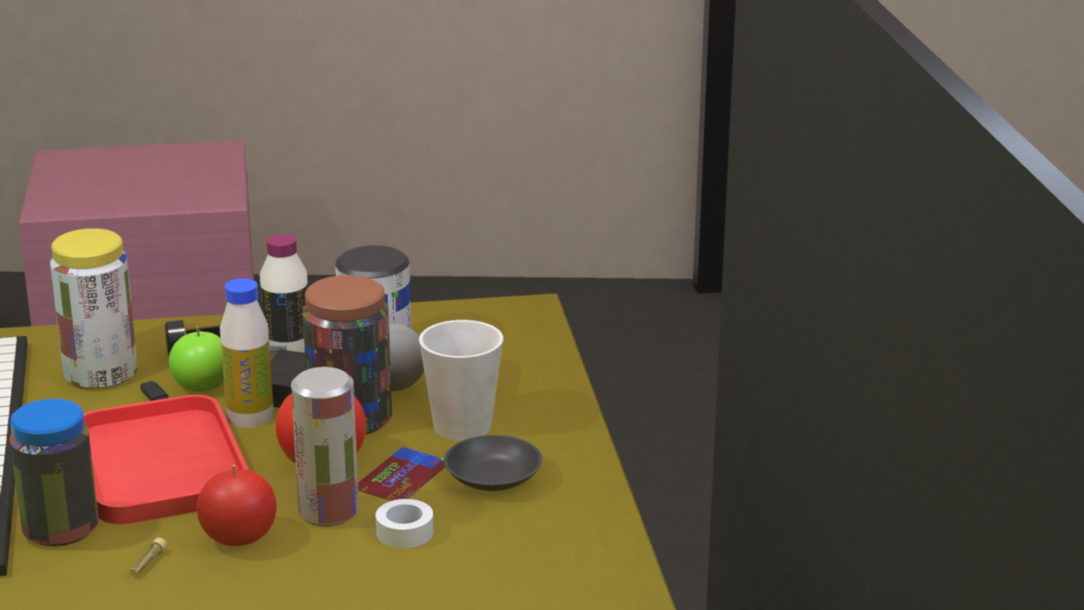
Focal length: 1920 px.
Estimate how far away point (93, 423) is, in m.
1.837
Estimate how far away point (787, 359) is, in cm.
190.1
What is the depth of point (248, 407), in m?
1.834
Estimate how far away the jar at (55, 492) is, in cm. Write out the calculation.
Physical span ≈ 12.5 cm
Endpoints: (44, 400), (62, 545)
Apparent span = √((62 - 44)² + (545 - 400)²) = 146 px
Depth = focal length · physical span / apparent span = 1920 · 12.5 / 146 = 164.4 cm
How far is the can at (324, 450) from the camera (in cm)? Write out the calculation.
Physical span ≈ 14.1 cm
Endpoints: (321, 367), (328, 525)
Apparent span = √((328 - 321)² + (525 - 367)²) = 158 px
Depth = focal length · physical span / apparent span = 1920 · 14.1 / 158 = 171.3 cm
